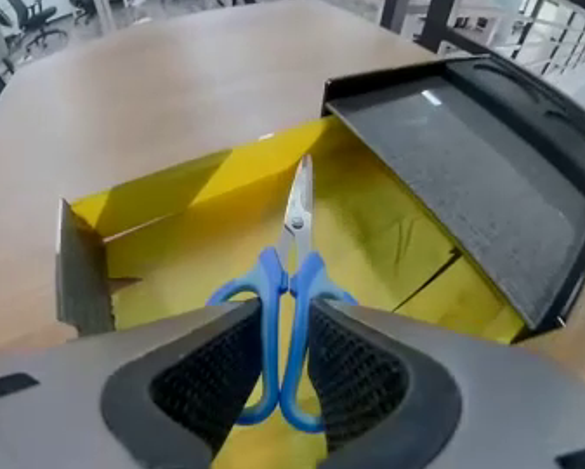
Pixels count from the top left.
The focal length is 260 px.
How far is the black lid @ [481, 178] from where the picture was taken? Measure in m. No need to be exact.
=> 0.15 meters
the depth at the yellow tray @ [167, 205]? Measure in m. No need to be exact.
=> 0.18 meters
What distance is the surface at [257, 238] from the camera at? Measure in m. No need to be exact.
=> 0.19 meters
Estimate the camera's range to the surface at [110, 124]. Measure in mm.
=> 247 millimeters
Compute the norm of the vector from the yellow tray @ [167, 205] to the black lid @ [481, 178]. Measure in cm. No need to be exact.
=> 22 centimeters
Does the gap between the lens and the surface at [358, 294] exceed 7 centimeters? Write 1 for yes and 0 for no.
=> 1
